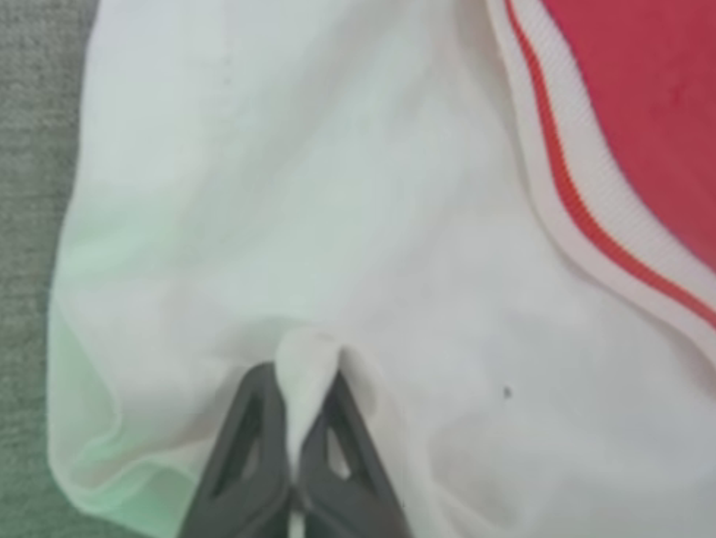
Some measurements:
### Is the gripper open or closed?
Closed on a fold of fabric

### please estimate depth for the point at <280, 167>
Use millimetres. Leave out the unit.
107

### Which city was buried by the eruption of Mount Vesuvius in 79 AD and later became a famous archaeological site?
Pompeii was buried by that eruption.

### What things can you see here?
White fabric, red striped-edge fabric, grey woven surface, dark gripper

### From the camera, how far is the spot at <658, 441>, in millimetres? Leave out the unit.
118

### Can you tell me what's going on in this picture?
A dark gripper is pinching a fold of white fabric that lies on a grey woven surface, with a red piece edged in white and red stripes at the upper right.

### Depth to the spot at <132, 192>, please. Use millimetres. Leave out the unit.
98

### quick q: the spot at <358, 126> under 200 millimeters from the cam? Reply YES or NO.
YES

